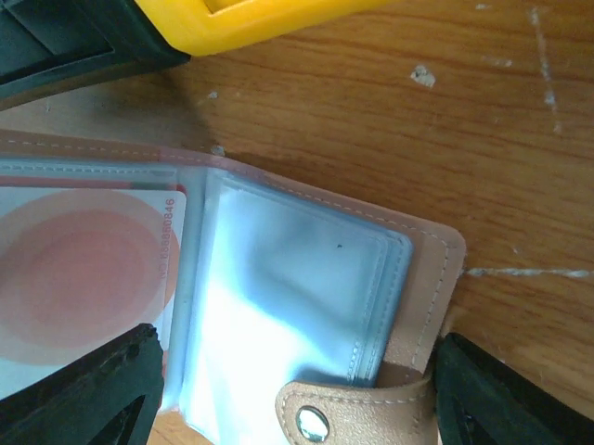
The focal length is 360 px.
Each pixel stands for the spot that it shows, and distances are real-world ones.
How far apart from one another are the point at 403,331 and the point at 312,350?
0.03 m

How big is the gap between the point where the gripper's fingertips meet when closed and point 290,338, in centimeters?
1.0

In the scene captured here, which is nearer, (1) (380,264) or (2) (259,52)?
(1) (380,264)

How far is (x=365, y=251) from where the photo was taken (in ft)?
0.30

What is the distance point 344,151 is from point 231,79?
45 millimetres

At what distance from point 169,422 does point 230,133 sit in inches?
5.13

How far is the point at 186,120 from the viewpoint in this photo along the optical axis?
12.8 centimetres

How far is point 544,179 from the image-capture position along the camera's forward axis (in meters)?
0.08

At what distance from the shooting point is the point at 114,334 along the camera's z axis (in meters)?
0.10

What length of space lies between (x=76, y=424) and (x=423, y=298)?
0.248 ft

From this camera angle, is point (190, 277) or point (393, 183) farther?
point (190, 277)

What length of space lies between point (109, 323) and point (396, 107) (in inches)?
3.91

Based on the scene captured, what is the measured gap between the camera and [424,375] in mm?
92

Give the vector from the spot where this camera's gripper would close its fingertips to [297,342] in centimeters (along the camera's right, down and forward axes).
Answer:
(-0.1, 0.2, 0.8)

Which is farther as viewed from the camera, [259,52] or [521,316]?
[259,52]

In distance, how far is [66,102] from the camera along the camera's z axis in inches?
6.32

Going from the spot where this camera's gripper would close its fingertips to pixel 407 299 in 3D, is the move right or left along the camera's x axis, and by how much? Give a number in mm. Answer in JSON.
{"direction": "right", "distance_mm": 26}

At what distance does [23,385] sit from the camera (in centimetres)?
9.2

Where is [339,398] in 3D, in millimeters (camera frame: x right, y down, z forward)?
(11, 46, 94)

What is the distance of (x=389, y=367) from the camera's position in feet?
0.31

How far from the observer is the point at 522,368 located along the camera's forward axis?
3.48 inches

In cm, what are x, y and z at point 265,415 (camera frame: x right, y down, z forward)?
(-1.0, 6.1, 11.3)

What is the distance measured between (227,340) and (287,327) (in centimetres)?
2.4

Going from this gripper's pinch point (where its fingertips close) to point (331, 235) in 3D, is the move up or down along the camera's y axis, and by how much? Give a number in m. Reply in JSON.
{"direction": "up", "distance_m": 0.029}

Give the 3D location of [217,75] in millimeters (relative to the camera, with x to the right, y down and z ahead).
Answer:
(-26, -48, 118)
